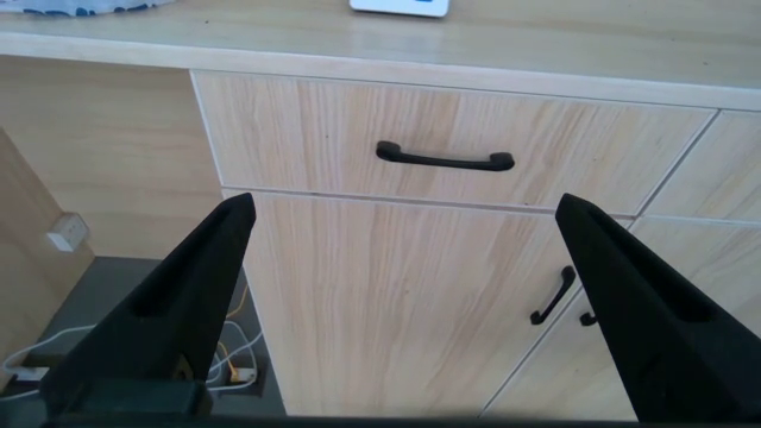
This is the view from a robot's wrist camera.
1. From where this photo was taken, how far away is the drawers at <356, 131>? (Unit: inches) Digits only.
14.2
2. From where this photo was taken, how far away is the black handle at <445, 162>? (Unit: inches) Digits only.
14.6
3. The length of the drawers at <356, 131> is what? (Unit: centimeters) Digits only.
44.8
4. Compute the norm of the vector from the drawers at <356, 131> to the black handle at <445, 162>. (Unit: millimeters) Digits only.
89
